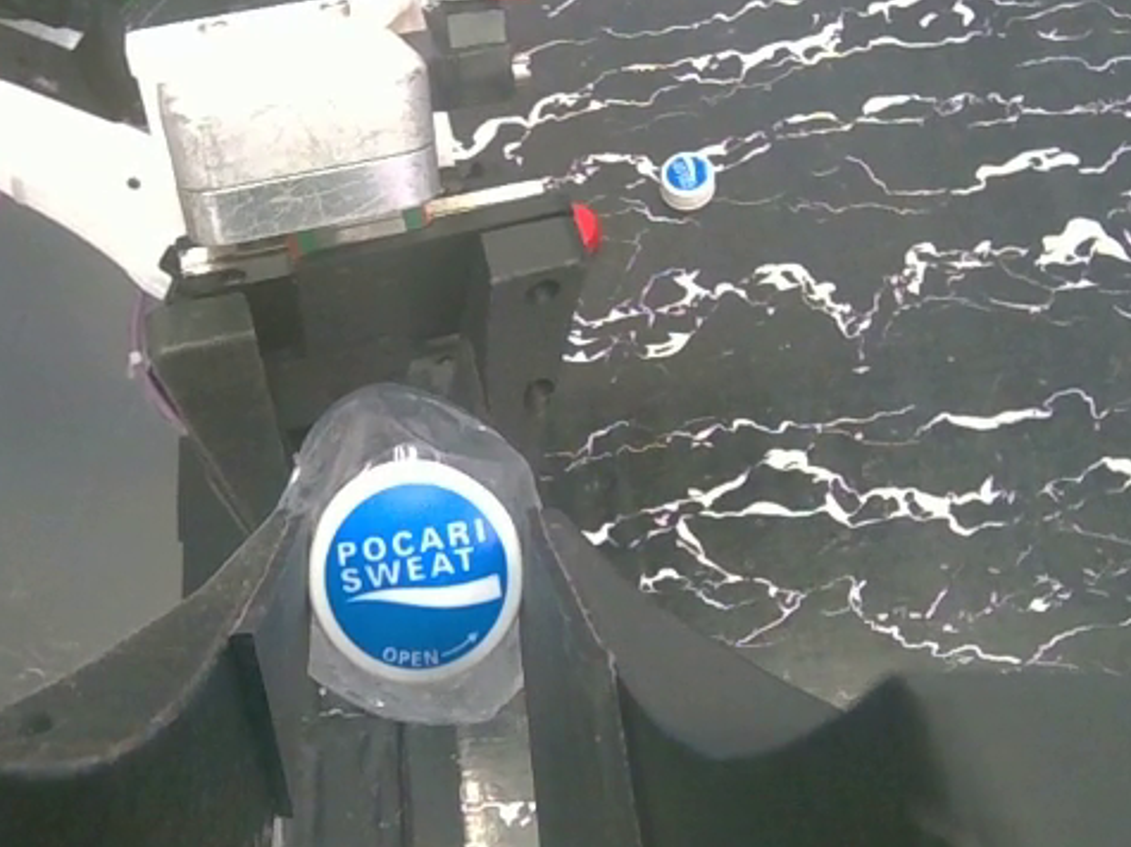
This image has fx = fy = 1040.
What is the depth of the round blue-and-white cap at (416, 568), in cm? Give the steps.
Real size ≈ 2.8 cm
Endpoints: (416, 460), (416, 681)
Size in the image = 681 − 460 = 221 px
Depth = focal length × real size / size in the image = 1040 × 2.8 / 221 = 13.2 cm
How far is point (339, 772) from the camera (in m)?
0.53
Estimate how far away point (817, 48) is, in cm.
61.8
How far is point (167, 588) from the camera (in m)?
0.58
